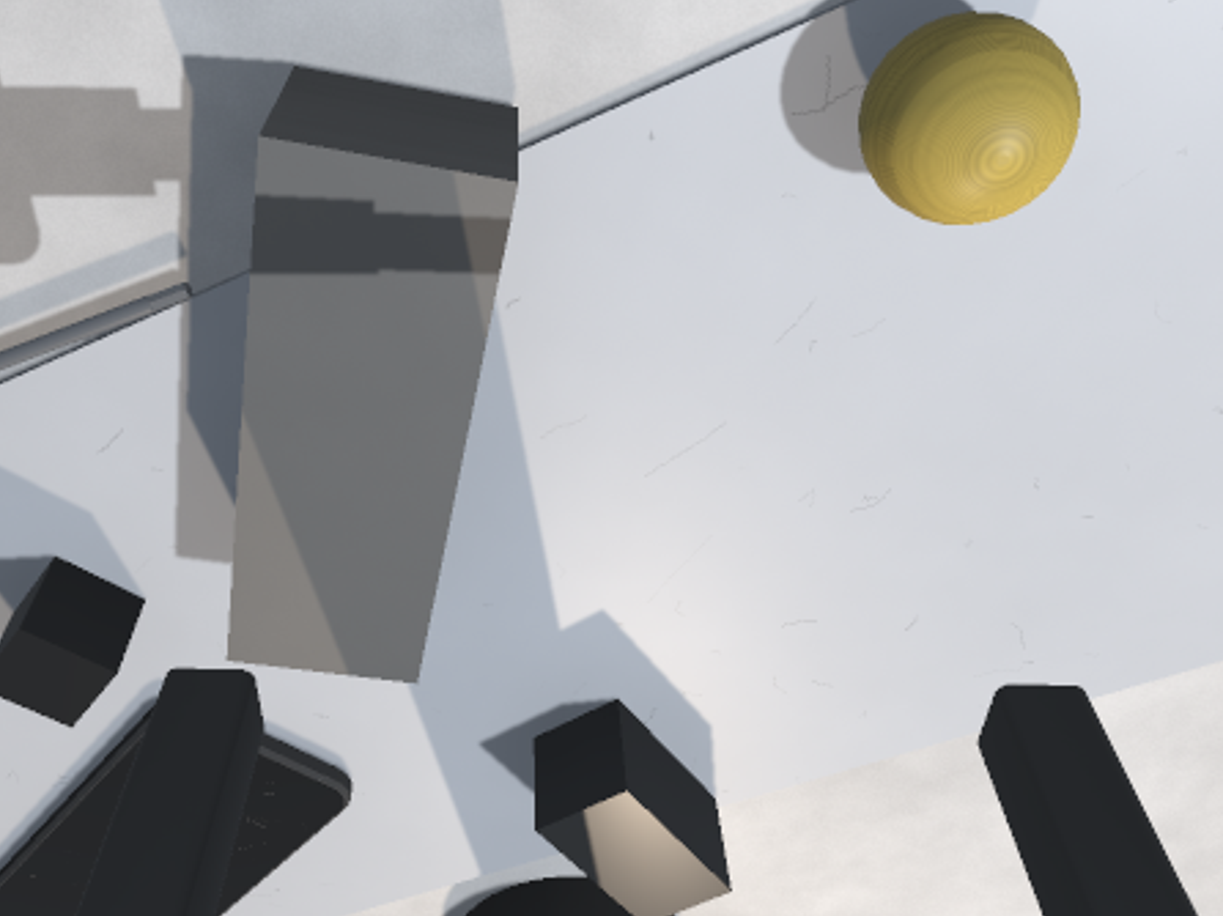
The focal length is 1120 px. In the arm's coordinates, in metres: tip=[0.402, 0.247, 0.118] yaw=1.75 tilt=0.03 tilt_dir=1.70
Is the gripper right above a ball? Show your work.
Ball: at (969, 119)
Going straight down, the gripper lands at: (568, 176)
Error right in the picture ≈ 0.073 m
Error up in the picture ≈ 0.028 m
Picture right, in the arm's axes = (cos(yaw), sin(yaw)) = (cos(1.75), sin(1.75)) = (-0.178, 0.984)
Picture up, in the arm's axes = (-sin(yaw), cos(yaw)) = (-0.984, -0.178)
Move = error right · picture right + error up · picture up = 0.073 · (-0.178, 0.984) + 0.028 · (-0.984, -0.178) = (-0.041, 0.067) m
Target = tip + move = (0.402, 0.247) + (-0.041, 0.067) = (0.361, 0.314) m
Length of the move = √((-0.041)² + 0.067²) = 0.079 m
Lined up (within 0.02 m)? 0.079 ≥ 0.02, so no
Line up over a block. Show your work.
Block: at (363, 363)
Going straight down, the gripper lands at: (568, 176)
Error right in the picture ≈ -0.045 m
Error up in the picture ≈ -0.025 m
Picture right, in the arm's axes = (cos(yaw), sin(yaw)) = (cos(1.75), sin(1.75)) = (-0.178, 0.984)
Picture up, in the arm's axes = (-sin(yaw), cos(yaw)) = (-0.984, -0.178)
Move = error right · picture right + error up · picture up = -0.045 · (-0.178, 0.984) + (-0.025) · (-0.984, -0.178) = (0.033, -0.040) m
Target = tip + move = (0.402, 0.247) + (0.033, -0.040) = (0.435, 0.207) m
Length of the move = √(0.033² + (-0.040)²) = 0.052 m
Lined up to begin with (within 0.02 m)? 0.052 ≥ 0.02, so no
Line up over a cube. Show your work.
Cube: at (64, 643)
Going straight down, the gripper lands at: (568, 176)
Error right in the picture ≈ -0.135 m
Error up in the picture ≈ -0.125 m
Picture right, in the arm's axes = (cos(yaw), sin(yaw)) = (cos(1.75), sin(1.75)) = (-0.178, 0.984)
Picture up, in the arm's axes = (-sin(yaw), cos(yaw)) = (-0.984, -0.178)
Move = error right · picture right + error up · picture up = -0.135 · (-0.178, 0.984) + (-0.125) · (-0.984, -0.178) = (0.147, -0.111) m
Target = tip + move = (0.402, 0.247) + (0.147, -0.111) = (0.549, 0.136) m
Length of the move = √(0.147² + (-0.111)²) = 0.184 m
Lined up to begin with (within 0.02 m)? 0.184 ≥ 0.02, so no
